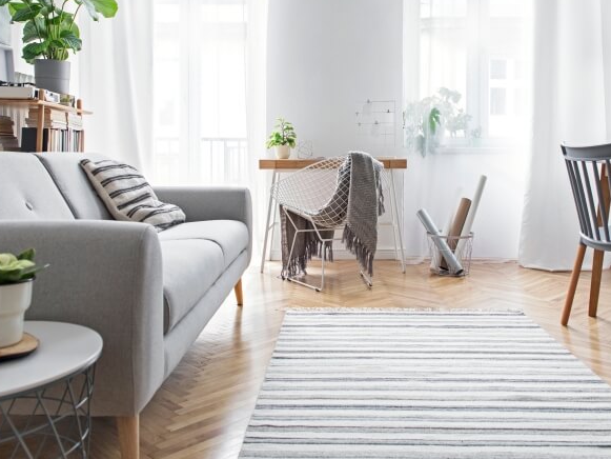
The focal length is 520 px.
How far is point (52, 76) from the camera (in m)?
2.896
